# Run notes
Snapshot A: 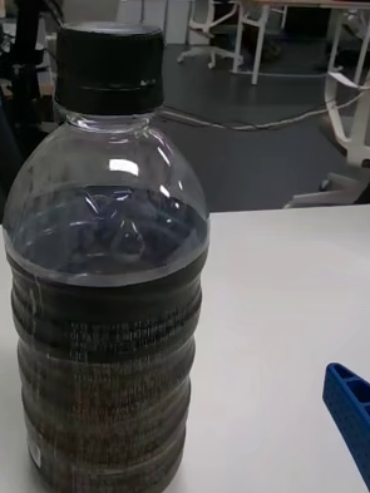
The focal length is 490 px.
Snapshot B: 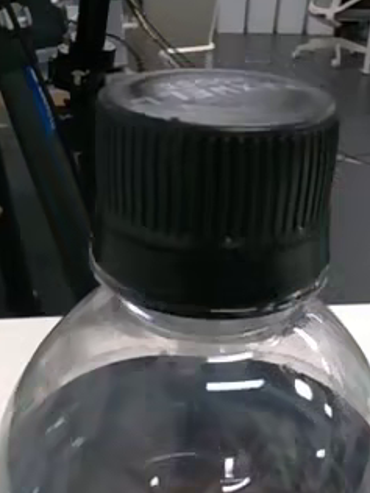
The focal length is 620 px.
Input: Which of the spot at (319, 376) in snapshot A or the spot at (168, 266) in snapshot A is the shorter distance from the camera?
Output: The spot at (168, 266) in snapshot A is closest.
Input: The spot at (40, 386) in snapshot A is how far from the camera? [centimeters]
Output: Roughly 16.7 centimeters from the viewpoint.
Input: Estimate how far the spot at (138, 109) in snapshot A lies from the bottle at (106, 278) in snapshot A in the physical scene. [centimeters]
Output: Just about 4.7 centimeters.
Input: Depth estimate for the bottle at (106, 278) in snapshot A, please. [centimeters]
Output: The depth is 13.6 centimeters.
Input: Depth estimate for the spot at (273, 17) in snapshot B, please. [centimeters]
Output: About 624.1 centimeters.
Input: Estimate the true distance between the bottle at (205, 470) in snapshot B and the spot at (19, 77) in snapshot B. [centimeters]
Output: Somewhere around 53.3 centimeters.
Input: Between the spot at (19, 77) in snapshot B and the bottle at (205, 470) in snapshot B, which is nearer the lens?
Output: The bottle at (205, 470) in snapshot B is in front.
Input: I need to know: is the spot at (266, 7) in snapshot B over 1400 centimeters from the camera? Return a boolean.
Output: False
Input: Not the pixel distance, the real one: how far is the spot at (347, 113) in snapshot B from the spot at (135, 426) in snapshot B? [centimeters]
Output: That's roughly 424.5 centimeters.
